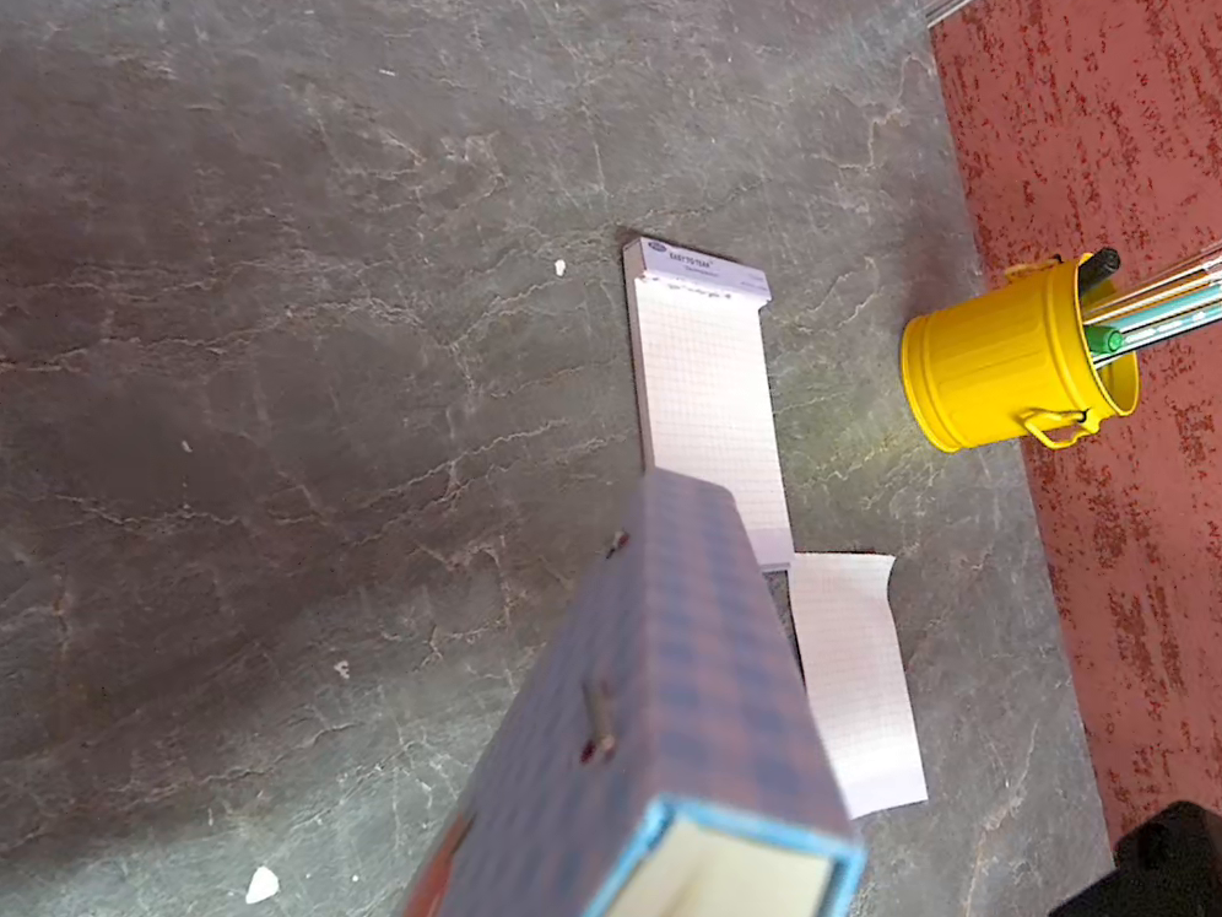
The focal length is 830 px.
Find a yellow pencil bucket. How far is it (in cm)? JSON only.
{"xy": [998, 359], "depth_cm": 51.1}
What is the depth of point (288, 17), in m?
0.30
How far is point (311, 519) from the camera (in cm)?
26.8
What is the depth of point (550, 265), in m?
0.36
